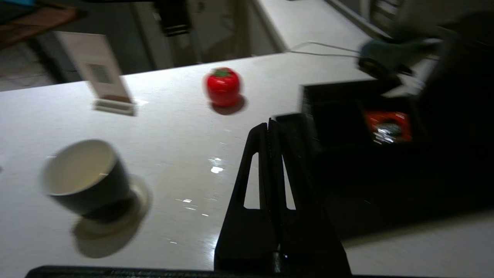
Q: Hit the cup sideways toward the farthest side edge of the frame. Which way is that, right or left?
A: Right
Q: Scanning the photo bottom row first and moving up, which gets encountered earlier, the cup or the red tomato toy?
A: The cup
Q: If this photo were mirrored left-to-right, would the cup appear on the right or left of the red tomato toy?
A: Right
